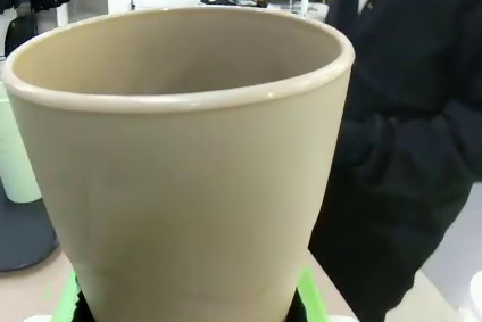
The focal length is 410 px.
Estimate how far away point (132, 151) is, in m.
0.065
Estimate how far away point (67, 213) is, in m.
0.082
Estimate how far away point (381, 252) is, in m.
0.609
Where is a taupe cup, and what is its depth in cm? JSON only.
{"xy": [181, 128], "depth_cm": 6.2}
